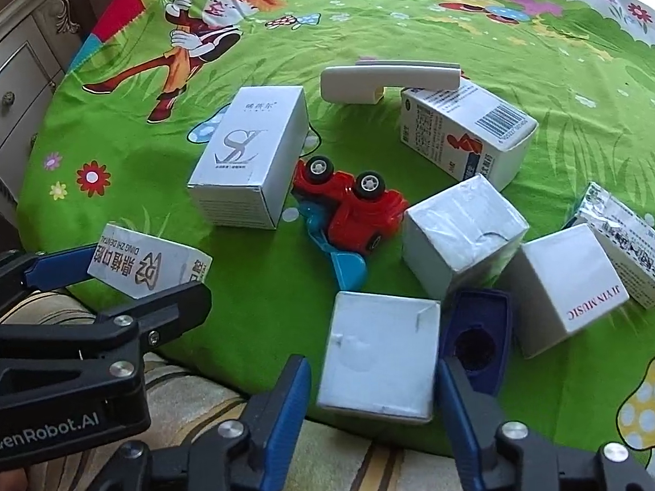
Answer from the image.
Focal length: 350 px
Between the dark blue cap at (x=478, y=339) and the white JIYIN MUSIC box at (x=569, y=288), how far is it?

42 mm.

To grasp the plain white box at (x=378, y=356), what opening width is needed?

39 mm.

Distance of the plain white box at (x=378, y=356) relative to the red toy car at (x=352, y=203)?

70 mm.

